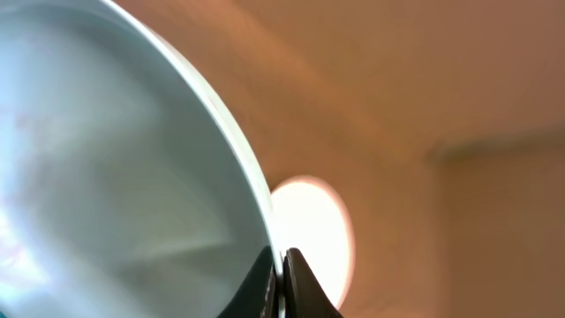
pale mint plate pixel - column 116, row 150
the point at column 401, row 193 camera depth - 57.8cm
